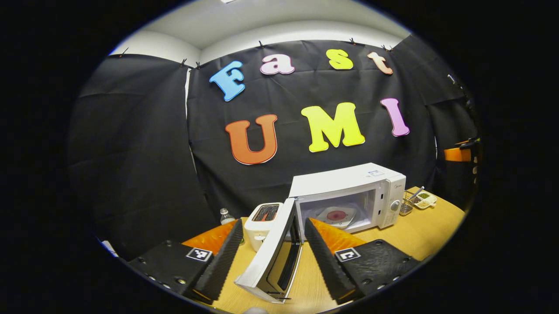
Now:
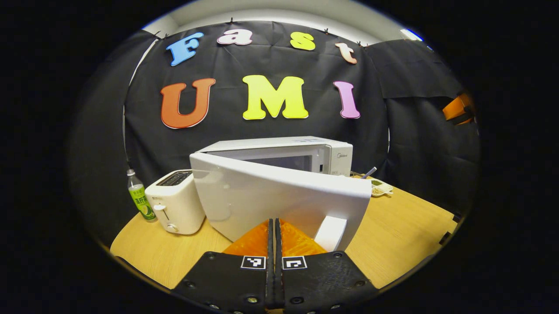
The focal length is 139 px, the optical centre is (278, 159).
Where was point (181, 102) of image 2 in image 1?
[249, 139]
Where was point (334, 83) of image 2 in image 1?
[381, 101]
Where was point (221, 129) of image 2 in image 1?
[291, 162]
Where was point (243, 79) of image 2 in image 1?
[302, 112]
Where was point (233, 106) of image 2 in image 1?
[299, 140]
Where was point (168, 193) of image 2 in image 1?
[266, 228]
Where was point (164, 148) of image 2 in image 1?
[240, 181]
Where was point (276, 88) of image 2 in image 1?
[332, 117]
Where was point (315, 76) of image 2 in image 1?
[363, 97]
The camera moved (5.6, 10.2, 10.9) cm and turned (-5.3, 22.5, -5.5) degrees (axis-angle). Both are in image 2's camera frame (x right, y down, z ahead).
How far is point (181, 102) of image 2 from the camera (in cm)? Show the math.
In image 1: (249, 139)
Lens distortion: too large to triangulate
Depth ≈ 50.3 cm
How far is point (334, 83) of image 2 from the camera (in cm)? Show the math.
In image 1: (381, 101)
Lens distortion: too large to triangulate
Depth ≈ 68.8 cm
